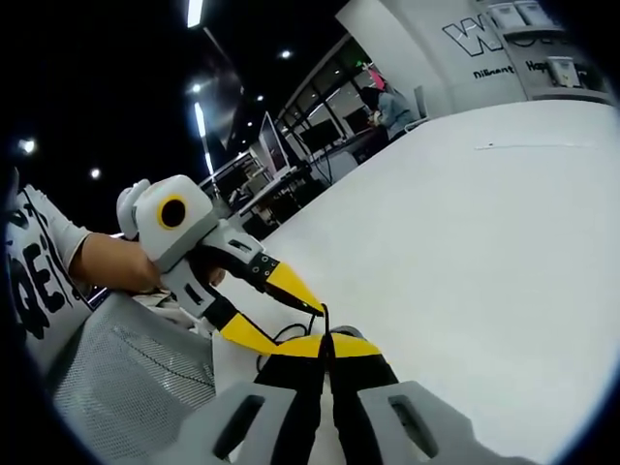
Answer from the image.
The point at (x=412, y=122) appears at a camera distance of 170.4cm.
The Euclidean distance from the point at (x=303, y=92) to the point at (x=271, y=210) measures 272.2cm.
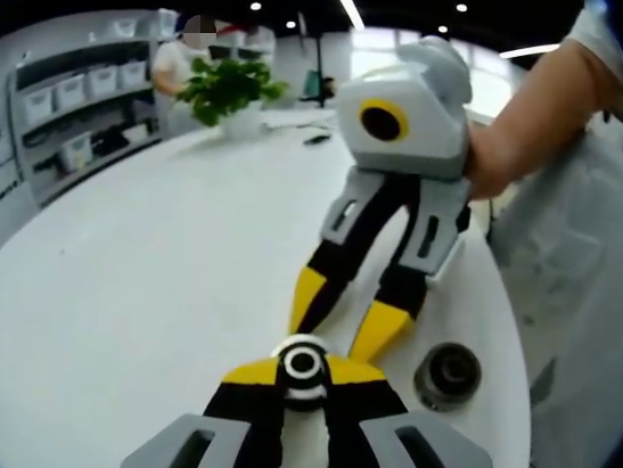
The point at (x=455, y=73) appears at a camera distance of 9.1cm.
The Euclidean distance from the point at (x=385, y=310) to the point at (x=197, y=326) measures 13.2cm.
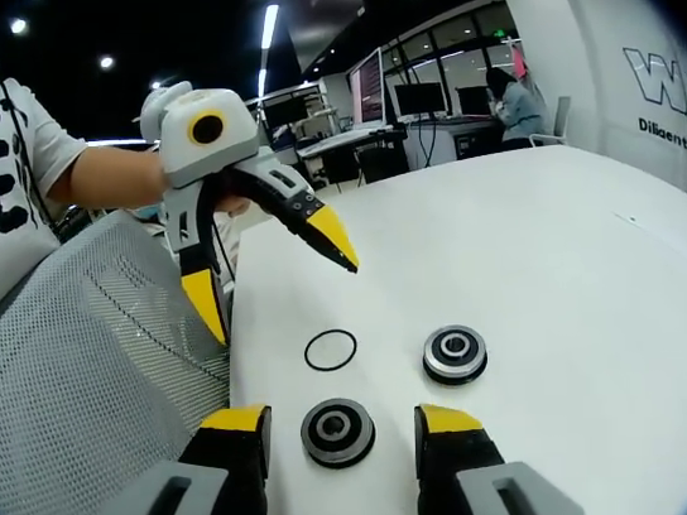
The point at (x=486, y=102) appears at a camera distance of 232.3cm.
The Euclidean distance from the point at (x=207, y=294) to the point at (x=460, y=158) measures 213.9cm.
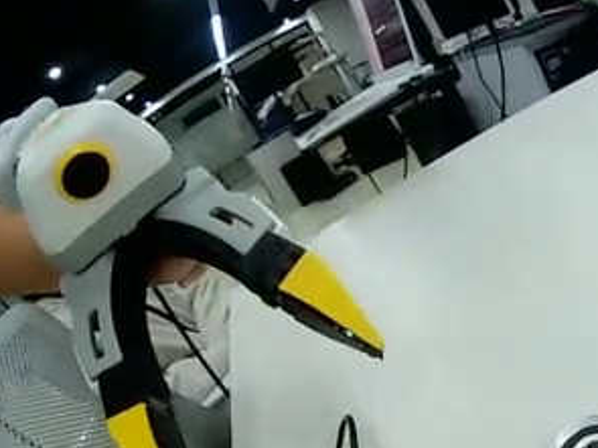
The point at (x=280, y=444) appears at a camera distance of 24.5cm.
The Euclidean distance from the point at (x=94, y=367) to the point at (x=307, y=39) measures 493.0cm.
